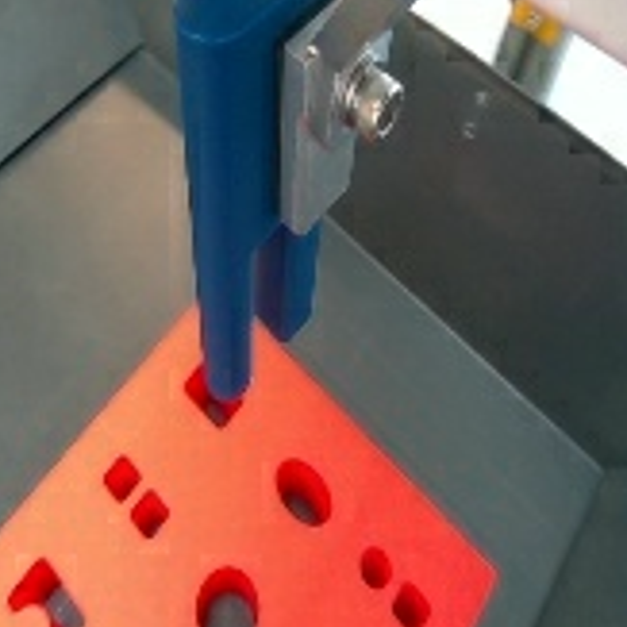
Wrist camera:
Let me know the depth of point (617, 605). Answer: Looks like 38.6 cm.
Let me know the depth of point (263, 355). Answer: Looks like 40.4 cm.
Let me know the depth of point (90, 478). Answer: Looks like 35.8 cm.
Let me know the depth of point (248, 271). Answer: Looks like 14.8 cm.
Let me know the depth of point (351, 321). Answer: Looks like 48.3 cm.
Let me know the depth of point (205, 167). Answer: Looks like 12.3 cm.
